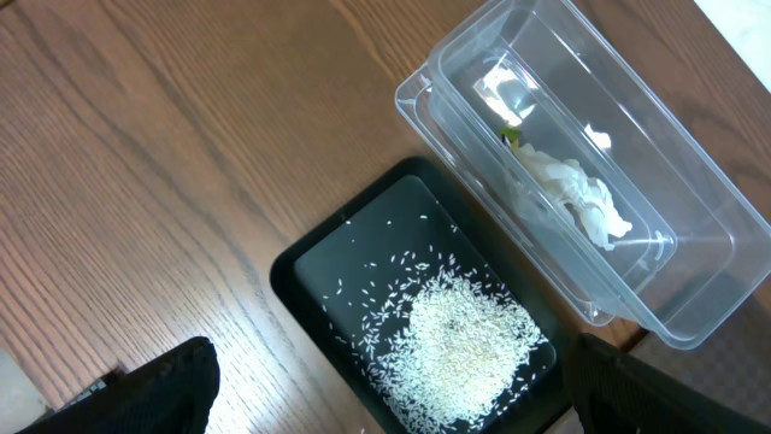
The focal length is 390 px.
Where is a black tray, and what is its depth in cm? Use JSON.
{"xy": [325, 261], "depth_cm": 38.7}
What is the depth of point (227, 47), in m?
0.40
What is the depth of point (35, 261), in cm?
36.4
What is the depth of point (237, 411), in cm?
36.8
